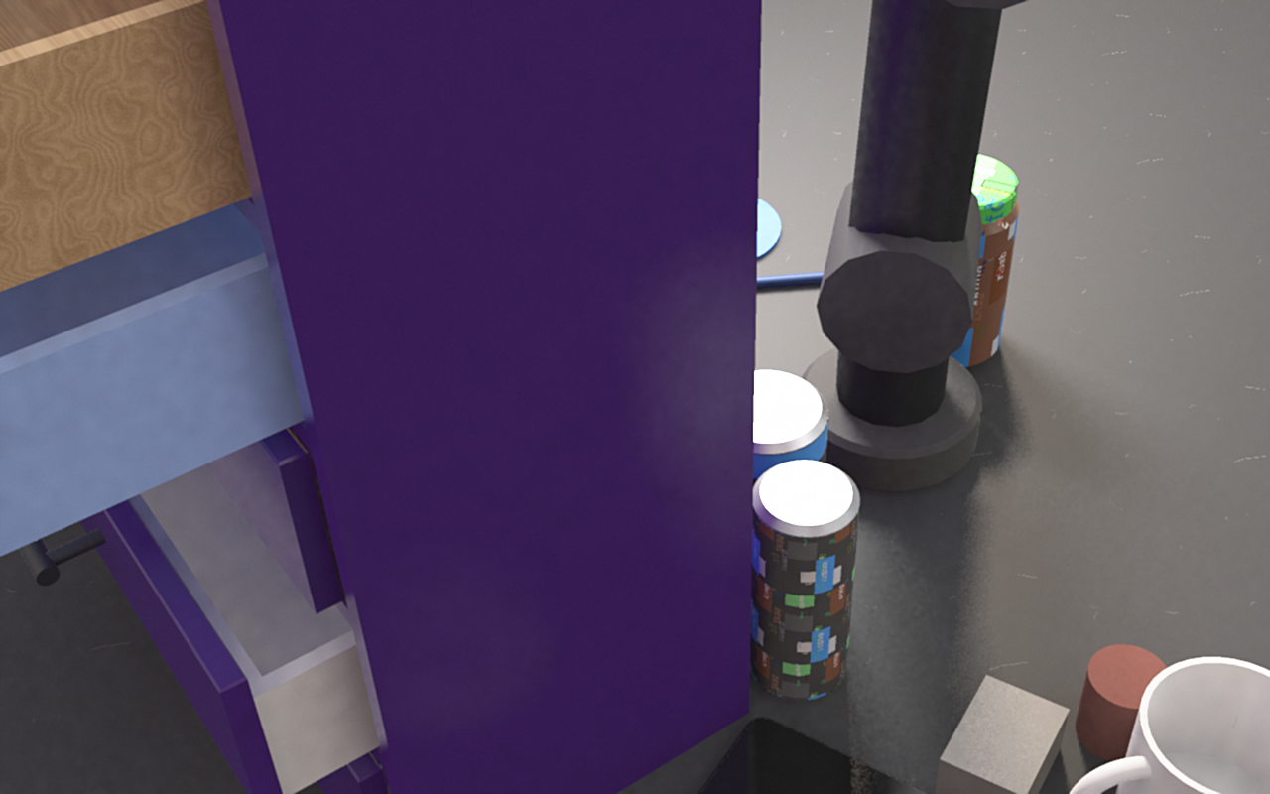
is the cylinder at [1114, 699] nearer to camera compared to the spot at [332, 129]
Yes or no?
No
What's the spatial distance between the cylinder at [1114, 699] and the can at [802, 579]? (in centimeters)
16.7 cm
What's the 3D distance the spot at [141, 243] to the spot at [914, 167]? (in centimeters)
39.8 cm
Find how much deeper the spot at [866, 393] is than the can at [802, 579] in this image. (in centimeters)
16.7 cm
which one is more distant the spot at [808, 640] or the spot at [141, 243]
The spot at [808, 640]
